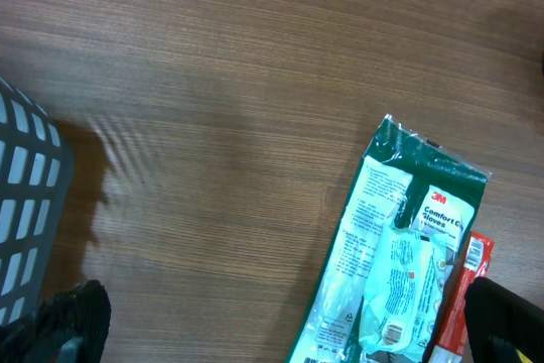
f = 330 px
What is the projected distance from the fingertips to the green package at (x=418, y=188) along the approach direction in cm?
Answer: Roughly 21.9 centimetres ahead of the tips.
In gripper coordinates, how is the white-and-red packet at (x=453, y=332) offset from the fingertips in cm?
Answer: 4.5 centimetres to the right, 0.4 centimetres down and 0.8 centimetres back in the gripper frame.
Which way is the green package at (x=418, y=188), left or right of the gripper jaws?
Answer: The green package at (x=418, y=188)? right.
